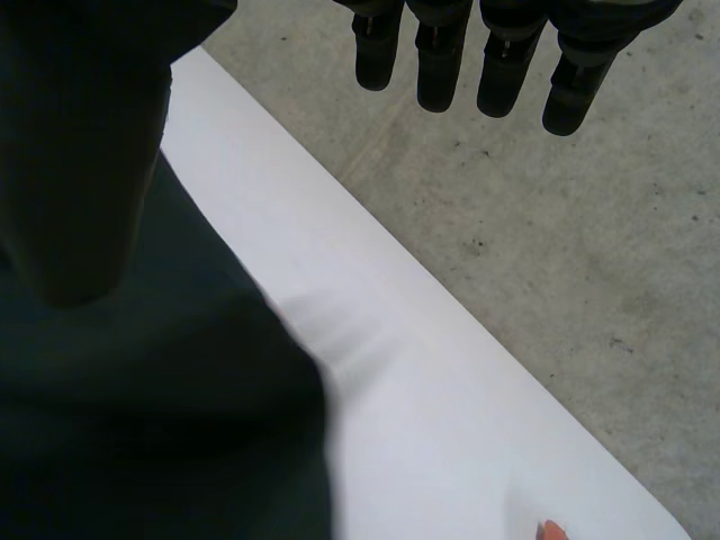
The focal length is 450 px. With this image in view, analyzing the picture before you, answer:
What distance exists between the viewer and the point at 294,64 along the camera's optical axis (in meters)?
0.660

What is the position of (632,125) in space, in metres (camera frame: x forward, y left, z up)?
(0.493, -0.310, 0.158)

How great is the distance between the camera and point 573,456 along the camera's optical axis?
1.605 feet

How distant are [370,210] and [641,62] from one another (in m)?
0.365

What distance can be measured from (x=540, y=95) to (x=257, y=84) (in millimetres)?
418

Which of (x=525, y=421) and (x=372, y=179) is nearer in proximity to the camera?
(x=525, y=421)

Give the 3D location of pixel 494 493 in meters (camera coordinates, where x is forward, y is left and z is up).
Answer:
(0.365, -0.115, -0.188)

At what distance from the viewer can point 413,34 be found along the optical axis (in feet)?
1.894

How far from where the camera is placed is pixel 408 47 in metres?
0.583

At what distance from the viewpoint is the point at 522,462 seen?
420mm

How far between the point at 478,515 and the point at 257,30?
69.4 centimetres

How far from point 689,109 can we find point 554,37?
0.540 feet

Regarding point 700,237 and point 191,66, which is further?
point 191,66

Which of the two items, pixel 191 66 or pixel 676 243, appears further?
pixel 191 66

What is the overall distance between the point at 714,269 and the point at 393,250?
367 mm

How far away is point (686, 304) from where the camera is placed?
0.500 meters

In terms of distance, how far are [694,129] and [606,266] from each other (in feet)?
0.554

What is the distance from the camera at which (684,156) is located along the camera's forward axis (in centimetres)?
47.7

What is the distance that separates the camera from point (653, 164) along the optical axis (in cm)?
49.1

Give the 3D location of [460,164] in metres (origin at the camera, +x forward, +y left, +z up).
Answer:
(0.581, -0.137, 0.133)

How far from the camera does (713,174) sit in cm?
47.0
